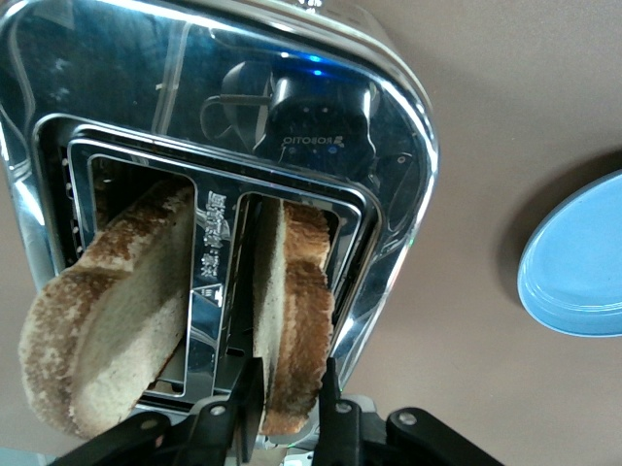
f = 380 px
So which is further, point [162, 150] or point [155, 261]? Point [155, 261].
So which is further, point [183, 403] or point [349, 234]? Point [183, 403].
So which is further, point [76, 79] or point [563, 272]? Point [563, 272].
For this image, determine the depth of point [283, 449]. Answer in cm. 60.3 centimetres.
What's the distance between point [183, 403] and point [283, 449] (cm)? 46.3 centimetres.
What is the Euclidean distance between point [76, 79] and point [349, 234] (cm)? 9.8 centimetres.
